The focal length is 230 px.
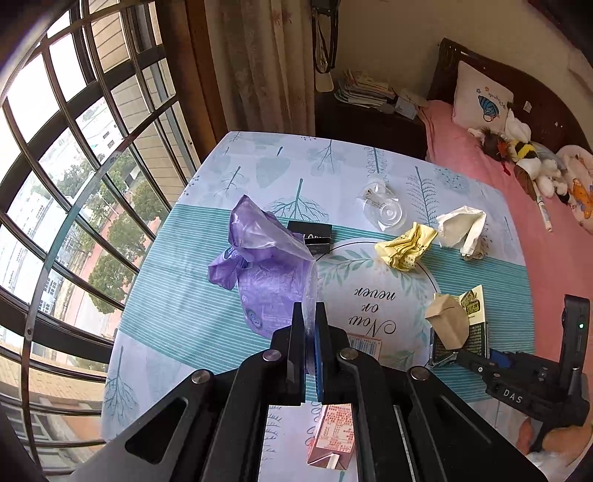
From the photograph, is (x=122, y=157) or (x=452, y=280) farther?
(x=122, y=157)

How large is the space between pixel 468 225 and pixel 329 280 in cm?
21.9

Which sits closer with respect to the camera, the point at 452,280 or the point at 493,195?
the point at 452,280

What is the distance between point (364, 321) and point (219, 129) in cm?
77.8

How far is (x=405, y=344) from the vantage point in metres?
0.240

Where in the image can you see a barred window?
(56,185)

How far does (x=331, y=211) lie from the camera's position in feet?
1.094

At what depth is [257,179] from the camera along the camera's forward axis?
1.213 ft

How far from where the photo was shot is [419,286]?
0.275m

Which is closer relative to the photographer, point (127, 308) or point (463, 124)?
point (127, 308)

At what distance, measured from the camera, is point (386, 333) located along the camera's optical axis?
9.75 inches

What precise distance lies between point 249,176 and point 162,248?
0.629 ft

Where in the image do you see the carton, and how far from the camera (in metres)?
[471, 319], 0.206 metres

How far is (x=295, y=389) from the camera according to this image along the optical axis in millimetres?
70

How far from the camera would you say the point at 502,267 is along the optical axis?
28.7 centimetres

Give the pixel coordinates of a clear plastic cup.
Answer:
[384,208]

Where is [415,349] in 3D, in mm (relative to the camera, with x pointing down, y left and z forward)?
(116, -132, 236)

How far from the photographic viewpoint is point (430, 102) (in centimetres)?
88.3

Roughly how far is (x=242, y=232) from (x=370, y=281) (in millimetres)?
196

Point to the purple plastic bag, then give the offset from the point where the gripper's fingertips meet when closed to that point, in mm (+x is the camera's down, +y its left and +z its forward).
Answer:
[259,267], offset (-26, 29, 10)

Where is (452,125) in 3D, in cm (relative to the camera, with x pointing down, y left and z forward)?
(-59.1, -67.0, 76.4)

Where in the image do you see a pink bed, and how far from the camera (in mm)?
[482,167], 631 mm
